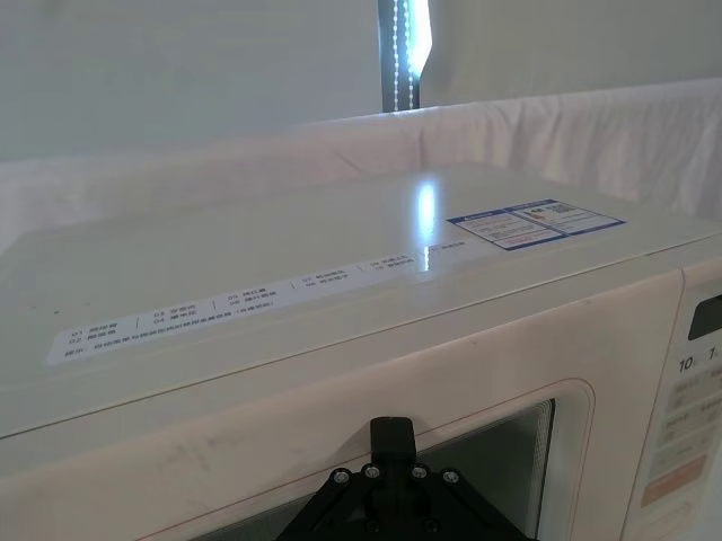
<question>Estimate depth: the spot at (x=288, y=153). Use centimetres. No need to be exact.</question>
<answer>45 centimetres</answer>
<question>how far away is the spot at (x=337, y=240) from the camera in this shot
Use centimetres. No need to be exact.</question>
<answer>29 centimetres</answer>
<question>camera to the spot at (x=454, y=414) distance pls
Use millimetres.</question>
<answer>184 millimetres</answer>
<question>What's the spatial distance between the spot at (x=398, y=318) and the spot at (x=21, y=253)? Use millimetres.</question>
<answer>291 millimetres</answer>
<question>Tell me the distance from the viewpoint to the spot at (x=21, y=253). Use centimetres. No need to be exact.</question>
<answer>32 centimetres</answer>
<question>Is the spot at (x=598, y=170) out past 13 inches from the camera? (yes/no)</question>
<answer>yes</answer>
